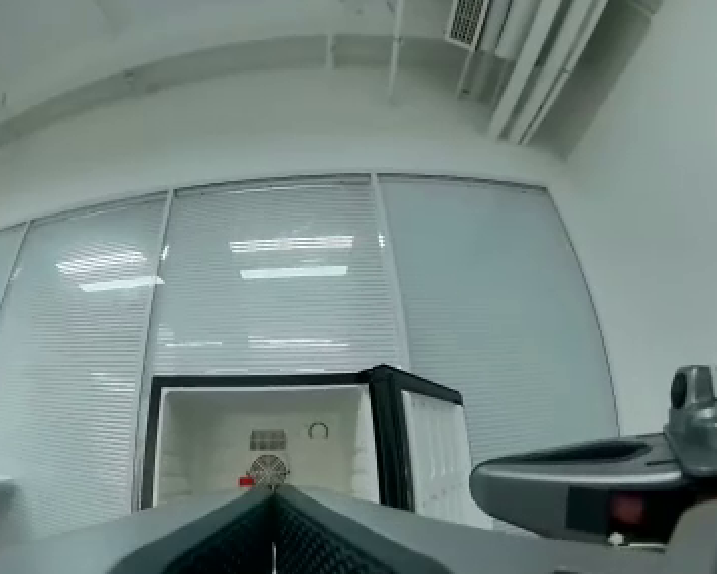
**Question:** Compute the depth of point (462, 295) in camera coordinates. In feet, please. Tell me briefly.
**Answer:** Looks like 4.6 ft.

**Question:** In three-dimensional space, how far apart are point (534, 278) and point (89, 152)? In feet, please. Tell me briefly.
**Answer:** Best guess: 9.3 ft.

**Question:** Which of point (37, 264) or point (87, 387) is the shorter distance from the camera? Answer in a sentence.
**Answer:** That would be point (87, 387).

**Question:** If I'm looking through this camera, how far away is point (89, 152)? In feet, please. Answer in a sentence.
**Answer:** I'd estimate 5.1 ft.

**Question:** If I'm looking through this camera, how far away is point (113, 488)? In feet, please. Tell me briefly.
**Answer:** Depth: 2.6 ft.

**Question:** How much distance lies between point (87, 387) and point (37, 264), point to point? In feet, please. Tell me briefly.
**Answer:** Approximately 3.0 ft.

